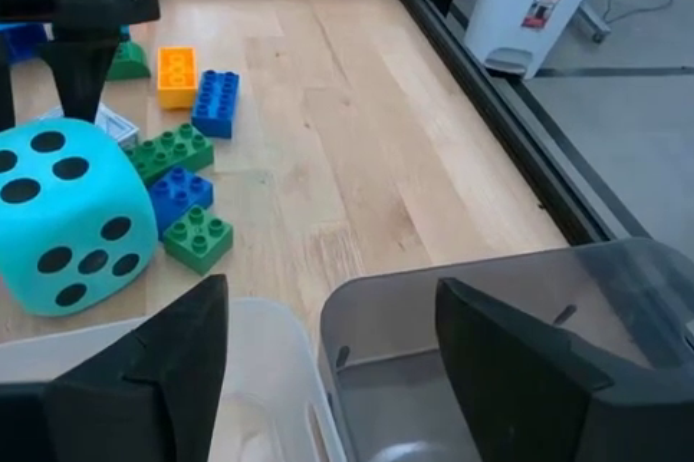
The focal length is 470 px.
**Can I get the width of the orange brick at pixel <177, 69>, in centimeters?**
Something like 3.3 cm.

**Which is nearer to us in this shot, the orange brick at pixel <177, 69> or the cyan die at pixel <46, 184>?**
The cyan die, I think.

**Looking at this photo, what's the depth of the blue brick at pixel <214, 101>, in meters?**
Roughly 0.375 m.

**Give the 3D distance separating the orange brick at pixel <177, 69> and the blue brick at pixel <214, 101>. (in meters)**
Roughly 0.055 m.

